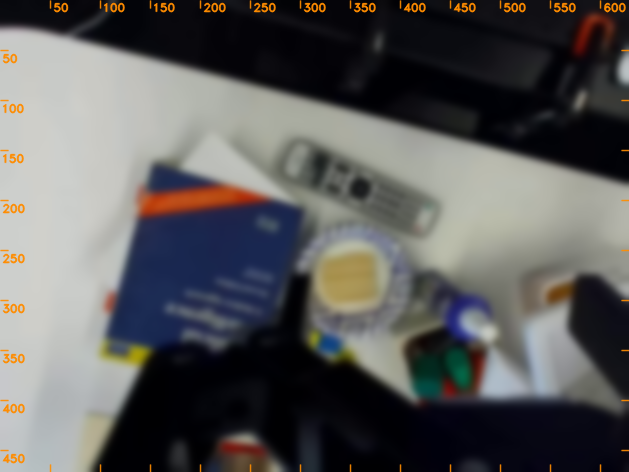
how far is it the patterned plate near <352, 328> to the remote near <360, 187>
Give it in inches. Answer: 7.2 inches
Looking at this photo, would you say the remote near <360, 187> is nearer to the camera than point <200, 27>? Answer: yes
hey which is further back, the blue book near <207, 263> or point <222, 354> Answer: the blue book near <207, 263>
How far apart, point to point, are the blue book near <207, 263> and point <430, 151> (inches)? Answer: 12.4 inches
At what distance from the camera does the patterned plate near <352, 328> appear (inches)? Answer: 24.6 inches
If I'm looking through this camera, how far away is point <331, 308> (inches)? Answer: 25.2 inches
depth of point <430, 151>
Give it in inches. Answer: 24.5 inches
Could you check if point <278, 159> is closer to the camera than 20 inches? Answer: no
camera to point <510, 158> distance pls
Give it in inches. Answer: 24.7 inches
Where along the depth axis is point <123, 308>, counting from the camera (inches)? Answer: 22.7 inches
